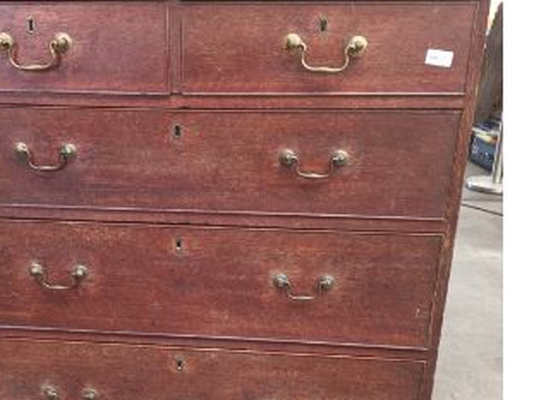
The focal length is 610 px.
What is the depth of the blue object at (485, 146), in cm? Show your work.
Endpoints: (490, 121), (484, 170)
Real span ≈ 35.6 cm
Apparent span = √((490 - 484)² + (170 - 121)²) = 49 px
Depth = focal length · real span / apparent span = 610 · 35.6 / 49 = 443.2 cm
